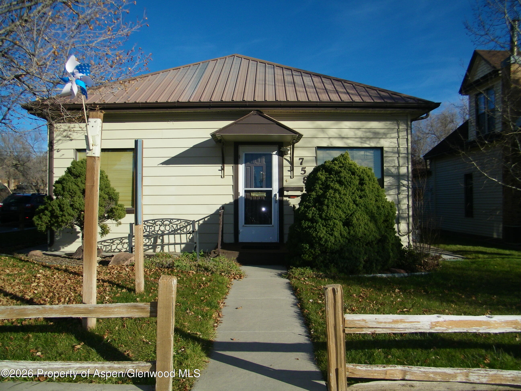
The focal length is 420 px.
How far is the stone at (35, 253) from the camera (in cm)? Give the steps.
Edges: (27, 254), (42, 253)
Physical span ≈ 29.5 cm
Span in pixels = √((42 − 27)² + (254 − 253)²) = 15 px
Distance from the camera = focal length × physical span / span in pixels = 420 × 29.5 / 15 = 826.0 cm
